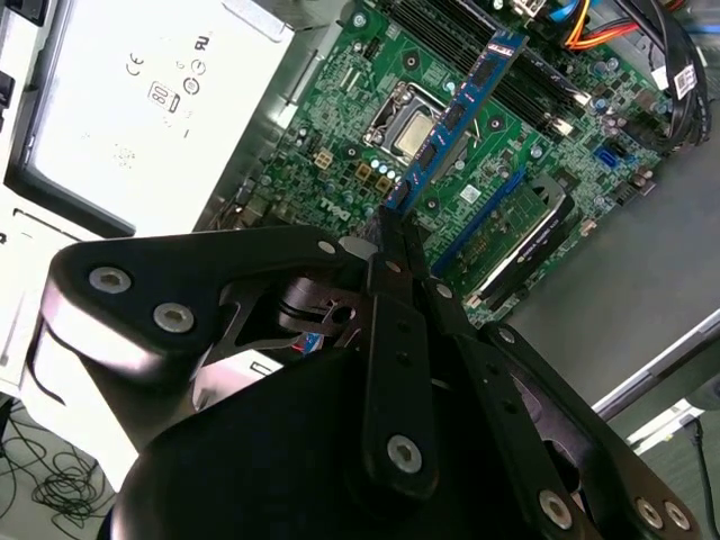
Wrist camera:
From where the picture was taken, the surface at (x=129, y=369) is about 7 centimeters away.
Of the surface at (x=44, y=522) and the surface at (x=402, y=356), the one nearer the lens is the surface at (x=402, y=356).
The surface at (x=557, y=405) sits 10 centimeters from the camera.
